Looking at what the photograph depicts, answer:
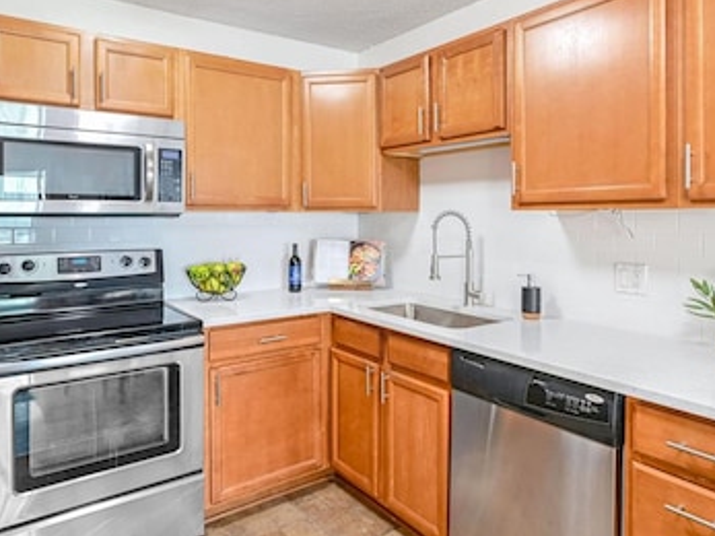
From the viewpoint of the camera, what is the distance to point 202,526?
7.71 ft

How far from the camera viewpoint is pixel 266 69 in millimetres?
2728

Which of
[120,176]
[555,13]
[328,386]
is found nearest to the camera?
[555,13]

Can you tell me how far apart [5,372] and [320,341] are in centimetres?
128

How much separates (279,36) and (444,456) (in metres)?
2.46

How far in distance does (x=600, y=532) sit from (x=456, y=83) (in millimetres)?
1771

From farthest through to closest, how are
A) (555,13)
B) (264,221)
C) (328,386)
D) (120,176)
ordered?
(264,221) → (328,386) → (120,176) → (555,13)

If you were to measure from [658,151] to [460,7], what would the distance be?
1.46m

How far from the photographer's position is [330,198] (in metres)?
2.93

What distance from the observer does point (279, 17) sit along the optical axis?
2810 millimetres

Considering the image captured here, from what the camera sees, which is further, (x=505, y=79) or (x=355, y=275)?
(x=355, y=275)

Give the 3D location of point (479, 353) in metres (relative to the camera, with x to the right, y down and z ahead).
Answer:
(0.42, 0.29, 1.91)

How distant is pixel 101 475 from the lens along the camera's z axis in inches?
82.4

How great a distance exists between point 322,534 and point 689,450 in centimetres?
154

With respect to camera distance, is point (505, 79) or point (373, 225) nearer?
point (505, 79)

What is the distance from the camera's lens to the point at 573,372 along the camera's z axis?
1.61 metres

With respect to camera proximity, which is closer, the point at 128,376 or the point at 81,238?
the point at 128,376

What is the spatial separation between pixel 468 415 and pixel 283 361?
0.94 metres

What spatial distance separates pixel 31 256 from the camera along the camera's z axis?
2320 millimetres

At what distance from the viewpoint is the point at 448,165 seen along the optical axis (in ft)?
9.46

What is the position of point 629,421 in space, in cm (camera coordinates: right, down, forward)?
(74, 41, 151)

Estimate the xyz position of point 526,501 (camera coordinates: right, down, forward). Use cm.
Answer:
(54, 73, 179)

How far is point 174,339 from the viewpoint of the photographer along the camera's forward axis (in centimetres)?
220
